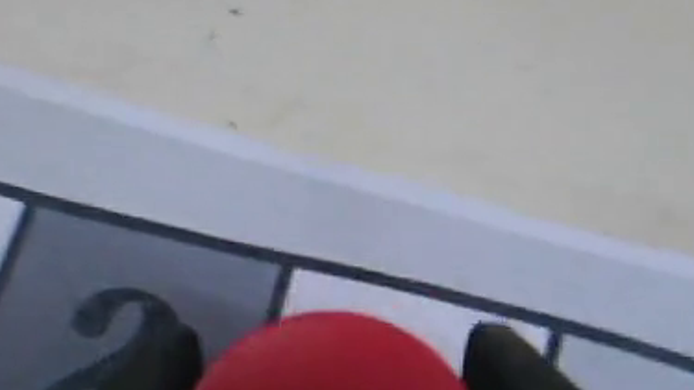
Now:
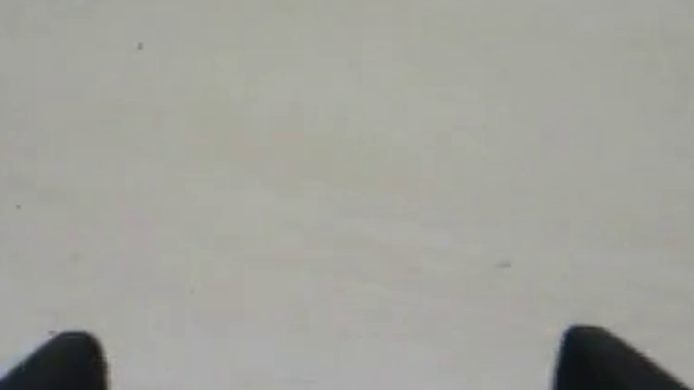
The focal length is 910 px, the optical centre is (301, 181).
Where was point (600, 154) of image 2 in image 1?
out of view
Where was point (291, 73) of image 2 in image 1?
out of view
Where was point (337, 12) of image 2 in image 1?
out of view
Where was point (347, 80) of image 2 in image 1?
out of view
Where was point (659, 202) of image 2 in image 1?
out of view
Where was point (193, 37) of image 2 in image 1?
out of view
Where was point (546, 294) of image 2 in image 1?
out of view
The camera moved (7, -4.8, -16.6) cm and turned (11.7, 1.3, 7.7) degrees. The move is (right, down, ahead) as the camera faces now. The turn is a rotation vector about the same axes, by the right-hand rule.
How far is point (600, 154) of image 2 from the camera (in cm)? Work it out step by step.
Match in image 1: out of view, so can't triangulate
Estimated depth ≈ 36.0 cm
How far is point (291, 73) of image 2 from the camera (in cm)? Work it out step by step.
Match in image 1: out of view, so can't triangulate
Estimated depth ≈ 37.8 cm
